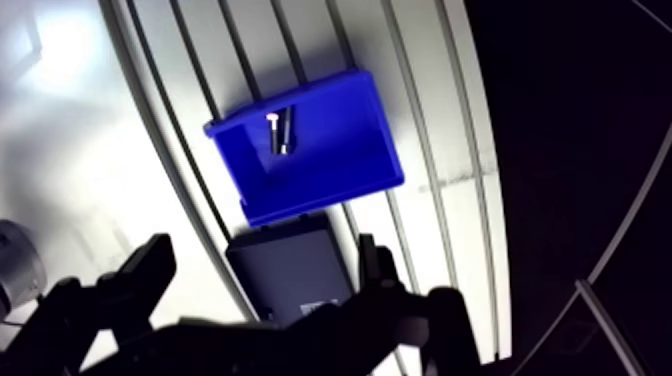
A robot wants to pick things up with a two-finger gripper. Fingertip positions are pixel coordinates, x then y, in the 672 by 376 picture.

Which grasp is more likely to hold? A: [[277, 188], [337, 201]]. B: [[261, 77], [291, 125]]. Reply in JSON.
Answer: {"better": "B", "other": "slips"}

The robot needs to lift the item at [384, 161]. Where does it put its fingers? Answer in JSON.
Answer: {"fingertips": [[260, 83], [307, 115]]}

